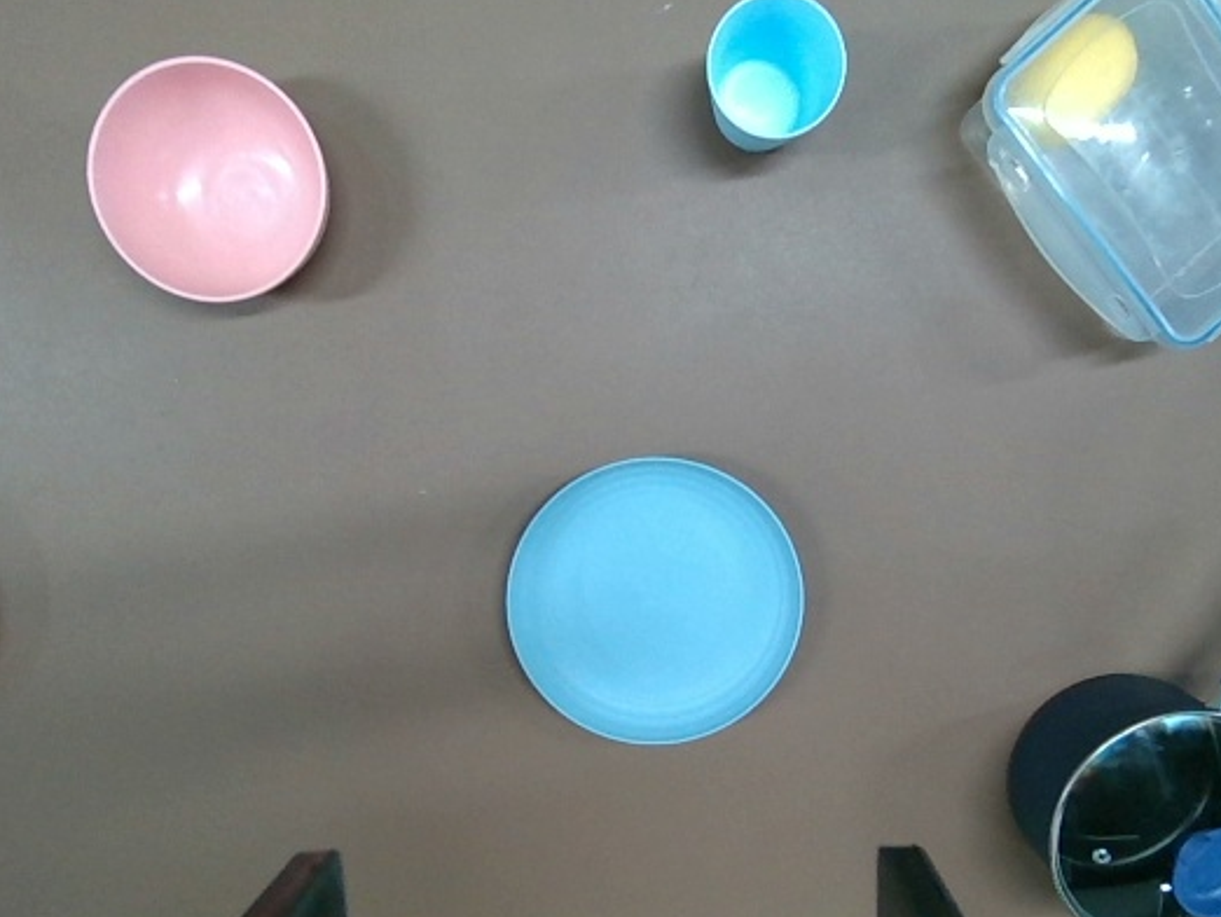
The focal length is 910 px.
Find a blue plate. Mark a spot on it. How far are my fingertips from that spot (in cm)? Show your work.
Where the fingertips would meet: at (615, 861), depth ≈ 16.4 cm
Blue plate: at (658, 602), depth ≈ 62.6 cm
Ahead = object depth − fingertip depth = 62.6 − 16.4 = 46.2 cm
Right of the fingertips ≈ -0.1 cm
Down from the fingertips ≈ -1.1 cm
Straight-line distance = √(ahead² + right² + down²) = √(46.2² + (-0.1)² + (-1.1)²) = 46.2 cm
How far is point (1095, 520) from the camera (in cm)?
62.4
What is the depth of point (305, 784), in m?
0.646
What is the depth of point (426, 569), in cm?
61.9
